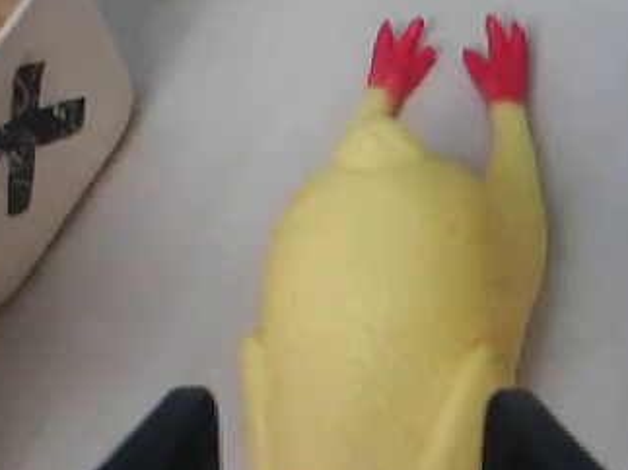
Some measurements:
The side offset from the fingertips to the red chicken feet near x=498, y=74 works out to 2 inches right.
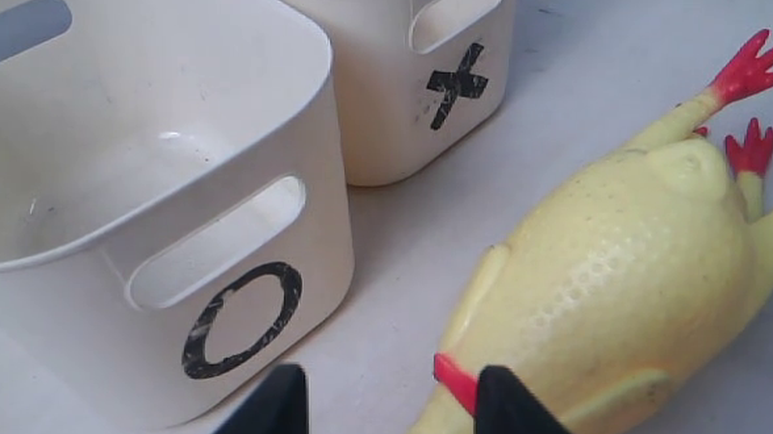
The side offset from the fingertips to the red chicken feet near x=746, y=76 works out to 6 inches right.
